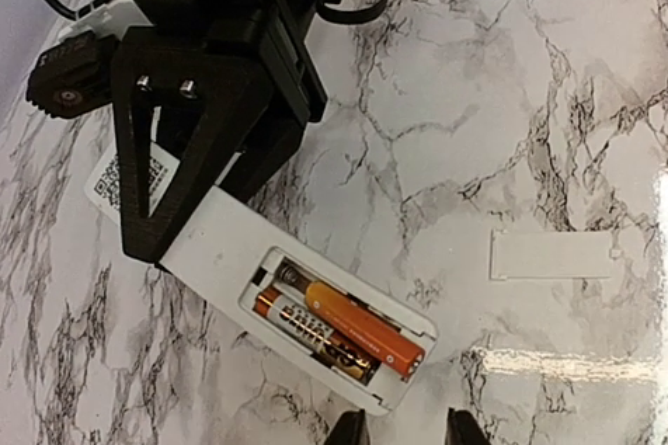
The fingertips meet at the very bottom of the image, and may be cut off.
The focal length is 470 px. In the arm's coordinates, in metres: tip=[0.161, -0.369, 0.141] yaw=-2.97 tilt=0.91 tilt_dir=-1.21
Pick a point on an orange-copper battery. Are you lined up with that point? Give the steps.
Orange-copper battery: at (275, 308)
Spot straight below the gripper: (473, 416)
Offset right in the image ≈ -0.050 m
Offset up in the image ≈ 0.036 m
Image right, in the arm's axes = (cos(yaw), sin(yaw)) = (cos(-2.97), sin(-2.97)) = (-0.985, -0.171)
Image up, in the arm's axes = (-sin(yaw), cos(yaw)) = (0.171, -0.985)
Move = offset right × image right + offset up × image up = -0.050 × (-0.985, -0.171) + 0.036 × (0.171, -0.985) = (0.055, -0.027) m
Target = tip + move = (0.161, -0.369) + (0.055, -0.027) = (0.216, -0.396) m
Length of the move = √(0.055² + (-0.027)²) = 0.061 m
Lined up (within 0.02 m)? 0.061 ≥ 0.02, so no
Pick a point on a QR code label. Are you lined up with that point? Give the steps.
QR code label: at (107, 186)
Spot straight below the gripper: (473, 416)
Offset right in the image ≈ -0.122 m
Offset up in the image ≈ 0.080 m
Image right, in the arm's axes = (cos(yaw), sin(yaw)) = (cos(-2.97), sin(-2.97)) = (-0.985, -0.171)
Image up, in the arm's axes = (-sin(yaw), cos(yaw)) = (0.171, -0.985)
Move = offset right × image right + offset up × image up = -0.122 × (-0.985, -0.171) + 0.080 × (0.171, -0.985) = (0.134, -0.058) m
Target = tip + move = (0.161, -0.369) + (0.134, -0.058) = (0.295, -0.427) m
Length of the move = √(0.134² + (-0.058)²) = 0.146 m
Lined up (within 0.02 m)? 0.146 ≥ 0.02, so no
